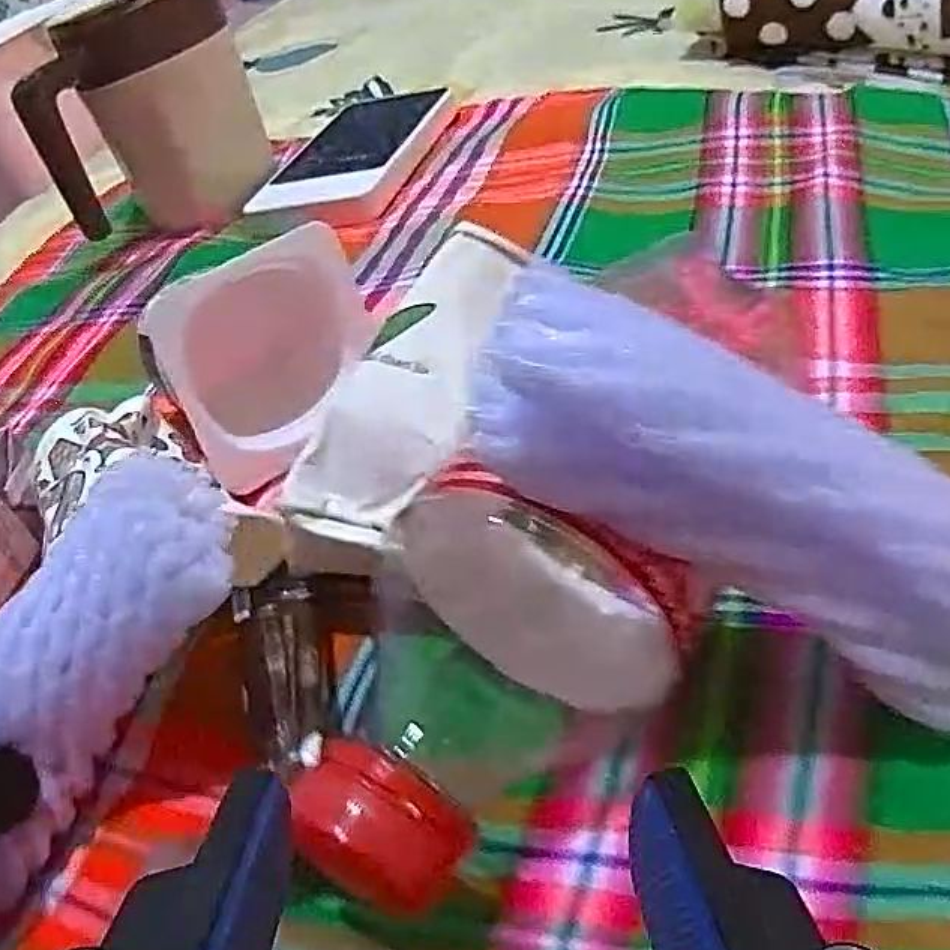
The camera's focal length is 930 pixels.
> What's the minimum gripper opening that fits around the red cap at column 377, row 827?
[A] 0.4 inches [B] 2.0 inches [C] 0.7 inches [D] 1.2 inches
[D]
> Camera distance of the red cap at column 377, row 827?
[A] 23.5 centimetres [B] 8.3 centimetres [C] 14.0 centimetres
[C]
